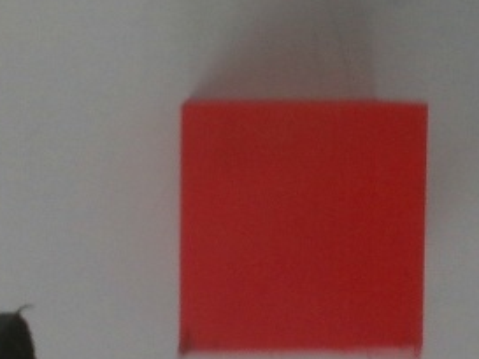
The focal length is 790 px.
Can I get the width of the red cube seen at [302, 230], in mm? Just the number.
47
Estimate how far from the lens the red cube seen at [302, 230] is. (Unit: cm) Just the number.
15.0
